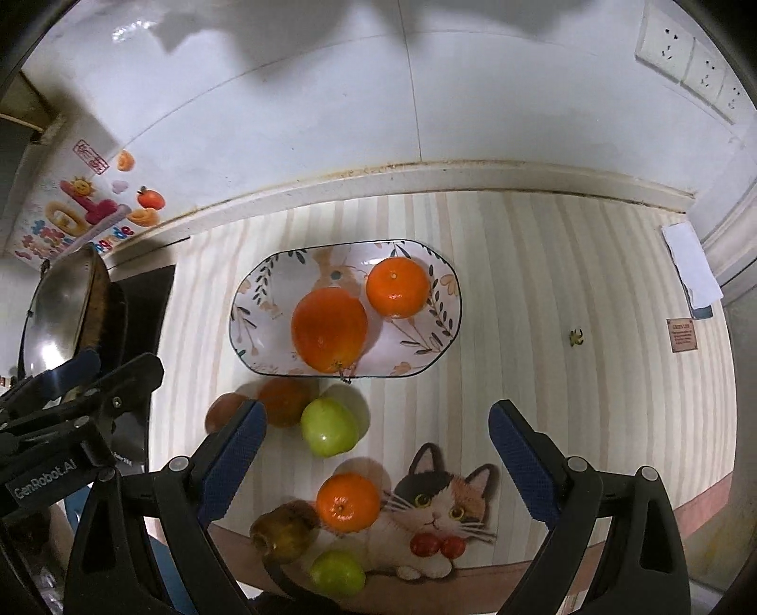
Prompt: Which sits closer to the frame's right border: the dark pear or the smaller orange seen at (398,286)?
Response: the smaller orange

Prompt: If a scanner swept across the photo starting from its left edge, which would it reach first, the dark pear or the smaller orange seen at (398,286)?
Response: the dark pear

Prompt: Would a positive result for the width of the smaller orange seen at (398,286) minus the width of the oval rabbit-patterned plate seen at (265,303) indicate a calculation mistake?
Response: yes

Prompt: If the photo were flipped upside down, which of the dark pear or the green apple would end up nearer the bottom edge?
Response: the green apple

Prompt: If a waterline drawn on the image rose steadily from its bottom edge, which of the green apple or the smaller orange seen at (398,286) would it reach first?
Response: the green apple

